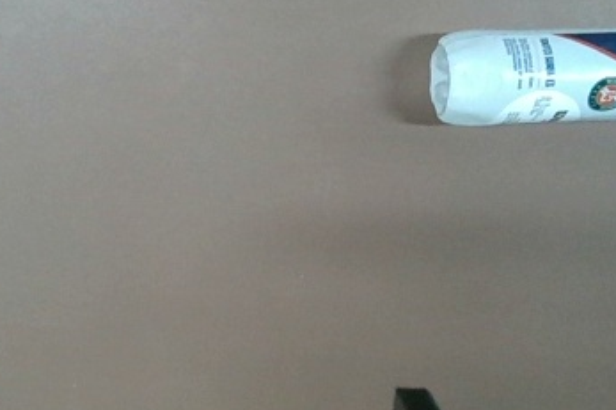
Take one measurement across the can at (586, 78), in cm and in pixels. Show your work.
Actual size ≈ 6.7 cm
Edges: (585, 31), (587, 120)
Size in the image = sqrt((587 - 585)^2 + (120 - 31)^2) = 89 px
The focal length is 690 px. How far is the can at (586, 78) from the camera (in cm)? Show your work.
Distance from the camera = focal length * actual size / size in the image = 690 * 6.7 / 89 = 51.9 cm
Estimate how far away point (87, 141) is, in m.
0.596
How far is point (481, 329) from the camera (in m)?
0.620
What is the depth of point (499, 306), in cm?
61.6
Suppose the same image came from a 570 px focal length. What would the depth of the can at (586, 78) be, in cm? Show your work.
Distance from the camera = focal length * actual size / size in the image = 570 * 6.7 / 89 = 42.9 cm
